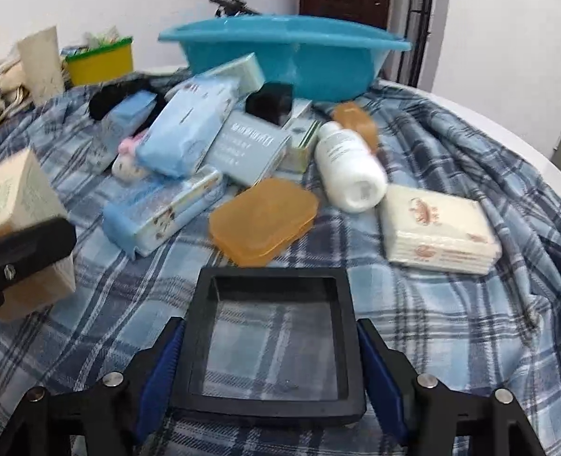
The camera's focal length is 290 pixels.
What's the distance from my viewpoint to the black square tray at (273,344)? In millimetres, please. 122
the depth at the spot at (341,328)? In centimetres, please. 10.6
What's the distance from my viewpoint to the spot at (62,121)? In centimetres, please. 28.0
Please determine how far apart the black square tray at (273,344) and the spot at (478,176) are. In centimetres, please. 21.0
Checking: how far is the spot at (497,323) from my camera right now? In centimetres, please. 12.8
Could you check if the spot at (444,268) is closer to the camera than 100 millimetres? no
